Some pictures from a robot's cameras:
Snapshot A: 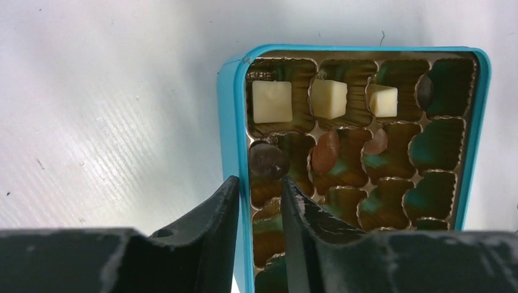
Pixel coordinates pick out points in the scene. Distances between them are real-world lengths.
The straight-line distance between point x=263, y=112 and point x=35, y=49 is 5.1 inches.
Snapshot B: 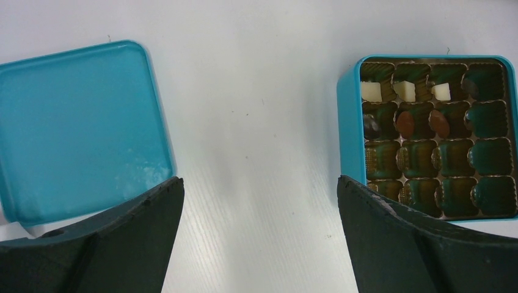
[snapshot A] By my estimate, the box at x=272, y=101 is 6.5 inches from the camera.
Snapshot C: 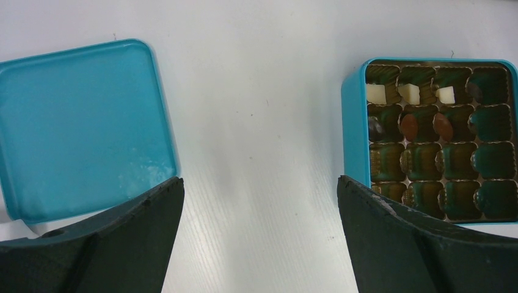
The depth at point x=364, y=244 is 4.2 inches.
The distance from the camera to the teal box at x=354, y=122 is 11.6 inches.
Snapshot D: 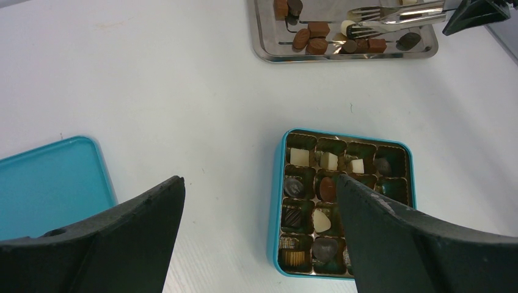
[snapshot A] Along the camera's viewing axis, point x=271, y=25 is 7.2 inches out.
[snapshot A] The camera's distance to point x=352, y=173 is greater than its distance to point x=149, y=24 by 1.5 inches.
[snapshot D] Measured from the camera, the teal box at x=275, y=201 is 13.4 inches away.
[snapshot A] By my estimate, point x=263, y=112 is 6.4 inches from the camera.
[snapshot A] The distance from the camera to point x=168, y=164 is 7.2 inches.
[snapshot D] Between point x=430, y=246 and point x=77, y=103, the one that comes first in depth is point x=430, y=246.
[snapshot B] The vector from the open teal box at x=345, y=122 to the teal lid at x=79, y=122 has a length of 12.2 inches.
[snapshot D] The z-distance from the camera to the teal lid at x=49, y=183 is 13.4 inches.
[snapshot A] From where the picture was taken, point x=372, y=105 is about 7.1 inches away.
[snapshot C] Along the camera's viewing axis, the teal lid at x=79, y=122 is 12.0 inches out.
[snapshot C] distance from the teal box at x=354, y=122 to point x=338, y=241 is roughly 5.7 inches
